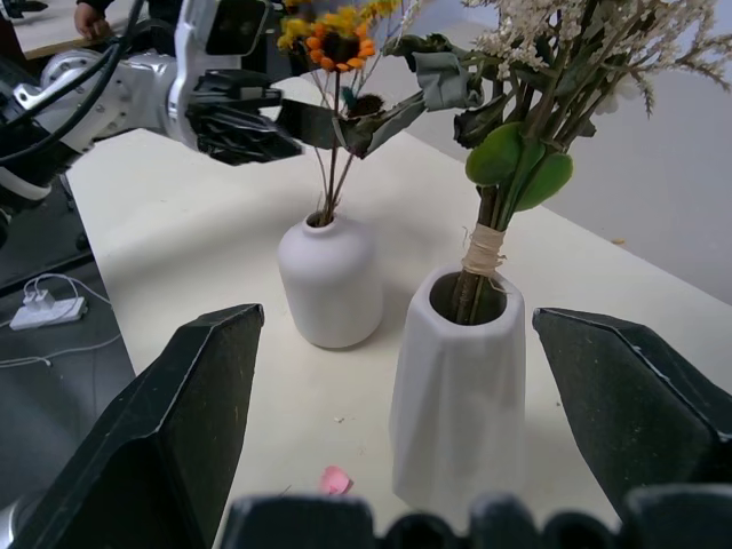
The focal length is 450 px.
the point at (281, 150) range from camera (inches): 12.2
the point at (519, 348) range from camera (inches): 7.1
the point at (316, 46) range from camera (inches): 9.1
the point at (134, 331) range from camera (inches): 14.7
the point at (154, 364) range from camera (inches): 2.7
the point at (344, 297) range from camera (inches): 12.0
